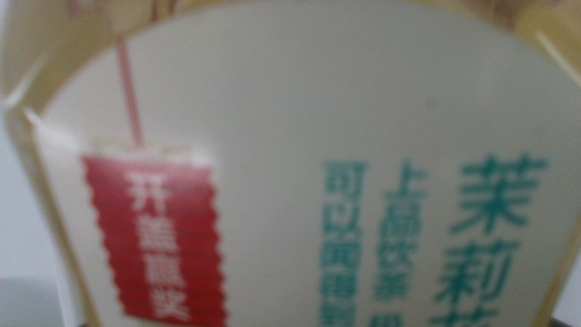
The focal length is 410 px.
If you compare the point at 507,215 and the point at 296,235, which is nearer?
the point at 296,235

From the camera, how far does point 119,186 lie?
0.15m

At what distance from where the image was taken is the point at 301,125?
0.16 m

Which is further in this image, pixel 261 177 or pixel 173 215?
pixel 173 215

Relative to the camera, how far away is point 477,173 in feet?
0.54

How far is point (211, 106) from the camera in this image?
0.17m

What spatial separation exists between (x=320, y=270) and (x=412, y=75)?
0.11 m

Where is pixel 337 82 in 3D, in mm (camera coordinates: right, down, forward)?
(18, -35, 172)

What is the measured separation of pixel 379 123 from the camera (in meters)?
0.17

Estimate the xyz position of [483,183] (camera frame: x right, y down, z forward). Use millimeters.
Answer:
(62, 6, 135)

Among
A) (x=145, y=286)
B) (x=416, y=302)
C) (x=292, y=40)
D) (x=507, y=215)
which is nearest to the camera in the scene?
(x=145, y=286)

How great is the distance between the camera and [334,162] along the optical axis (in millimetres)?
111

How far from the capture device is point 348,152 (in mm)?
157

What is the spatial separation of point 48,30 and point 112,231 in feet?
0.26

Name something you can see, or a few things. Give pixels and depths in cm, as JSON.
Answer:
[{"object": "yellow tea bottle", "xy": [300, 163], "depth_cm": 11.7}]

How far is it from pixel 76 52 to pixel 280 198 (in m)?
0.10

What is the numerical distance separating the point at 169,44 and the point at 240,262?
0.09 m

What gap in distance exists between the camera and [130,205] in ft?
0.50
